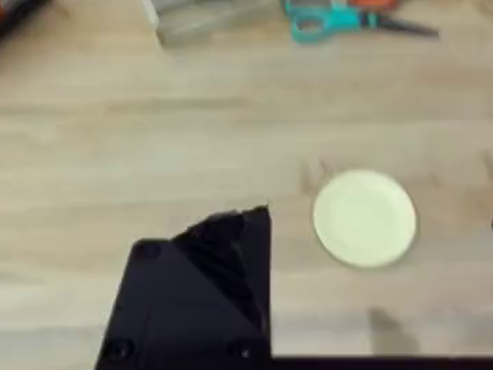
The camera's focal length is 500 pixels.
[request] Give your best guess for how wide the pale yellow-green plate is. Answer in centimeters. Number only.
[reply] 11.6
